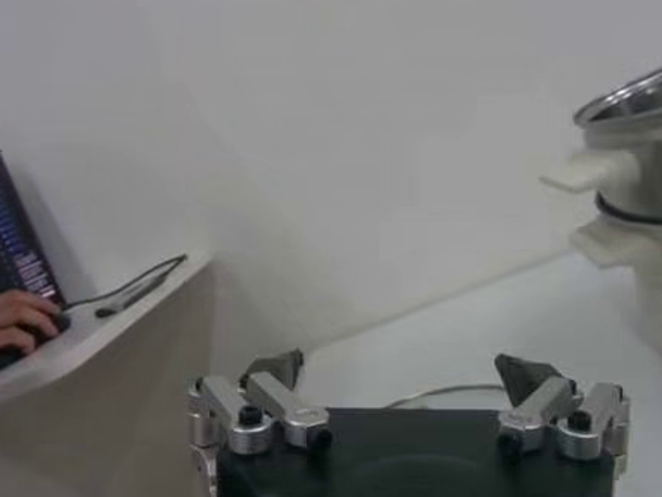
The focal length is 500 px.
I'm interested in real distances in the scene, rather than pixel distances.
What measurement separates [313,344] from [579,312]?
40.8cm

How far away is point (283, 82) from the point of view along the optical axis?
700 mm

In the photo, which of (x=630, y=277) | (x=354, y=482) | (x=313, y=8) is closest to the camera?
(x=354, y=482)

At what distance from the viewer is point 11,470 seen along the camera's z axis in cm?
95.4

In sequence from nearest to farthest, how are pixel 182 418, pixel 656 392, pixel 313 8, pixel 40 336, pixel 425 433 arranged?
1. pixel 425 433
2. pixel 656 392
3. pixel 40 336
4. pixel 313 8
5. pixel 182 418

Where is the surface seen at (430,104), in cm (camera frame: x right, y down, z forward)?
(13.7, -19.8, 67.3)

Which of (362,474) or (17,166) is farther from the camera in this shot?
(17,166)

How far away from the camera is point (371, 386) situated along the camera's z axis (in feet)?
1.957

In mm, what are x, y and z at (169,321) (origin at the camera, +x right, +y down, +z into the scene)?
(-255, 116, 828)

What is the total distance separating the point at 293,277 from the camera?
772mm

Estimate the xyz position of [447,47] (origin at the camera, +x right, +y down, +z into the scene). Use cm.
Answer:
(15.6, -26.8, 65.1)

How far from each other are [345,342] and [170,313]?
28.7cm

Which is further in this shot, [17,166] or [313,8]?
[17,166]

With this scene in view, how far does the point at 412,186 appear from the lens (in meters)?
0.706

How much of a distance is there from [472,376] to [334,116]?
0.394 metres

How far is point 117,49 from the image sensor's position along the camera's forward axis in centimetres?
72.7

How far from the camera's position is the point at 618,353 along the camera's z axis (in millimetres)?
437

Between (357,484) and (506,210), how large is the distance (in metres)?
0.619

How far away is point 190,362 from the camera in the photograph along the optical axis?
2.765 feet

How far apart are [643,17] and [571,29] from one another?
0.300 ft

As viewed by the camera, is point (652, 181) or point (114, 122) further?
point (114, 122)

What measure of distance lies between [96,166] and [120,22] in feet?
0.686

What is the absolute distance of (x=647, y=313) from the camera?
392 millimetres
